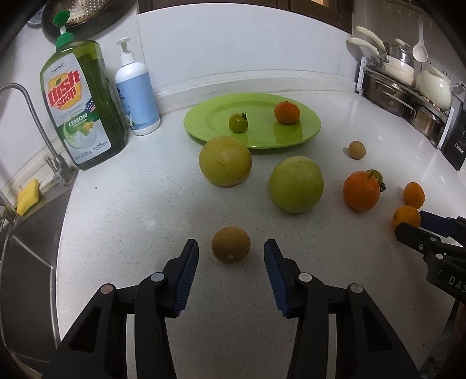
How far away does the small brown fruit sit from the point where this was shot?
0.116 m.

Ignore everything else; how wide is the small brown fruit?
0.027 m.

how far away is the green plate from the camera in this shot
0.223 m.

How far is the small brown fruit seen at [231, 245] from the green plate seen at [306, 132]?
0.194 m.

